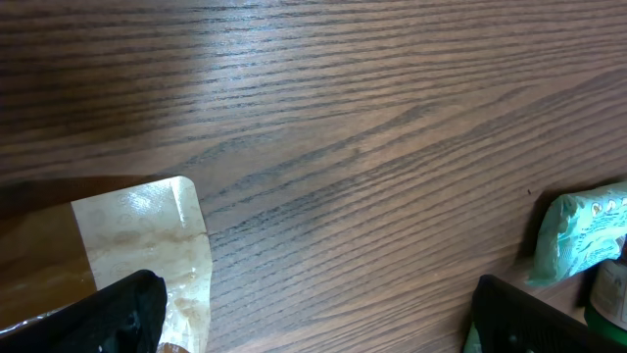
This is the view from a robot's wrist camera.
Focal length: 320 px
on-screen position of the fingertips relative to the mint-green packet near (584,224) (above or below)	Below.
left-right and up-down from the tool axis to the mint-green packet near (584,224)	Right: 0.195 meters, down: 0.058 meters.
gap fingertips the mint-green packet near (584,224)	0.235 meters.
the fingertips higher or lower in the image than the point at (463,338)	Higher.
